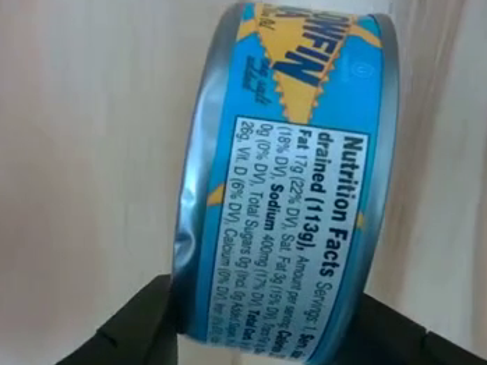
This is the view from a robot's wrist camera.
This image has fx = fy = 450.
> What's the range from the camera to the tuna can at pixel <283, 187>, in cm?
I'd estimate 7.6 cm.
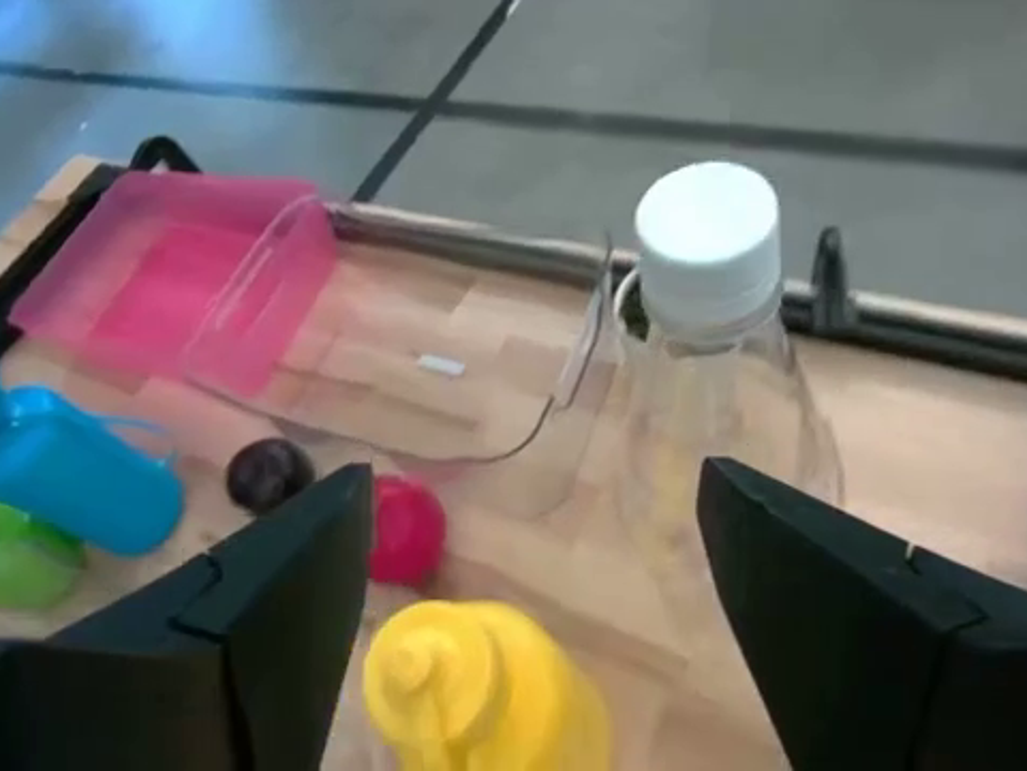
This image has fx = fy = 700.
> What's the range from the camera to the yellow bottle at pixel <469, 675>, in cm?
I'd estimate 22.2 cm.
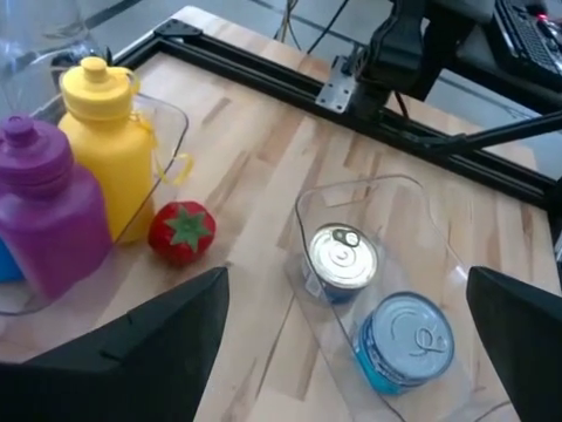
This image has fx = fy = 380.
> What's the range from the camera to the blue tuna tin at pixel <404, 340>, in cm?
I'd estimate 36.2 cm.
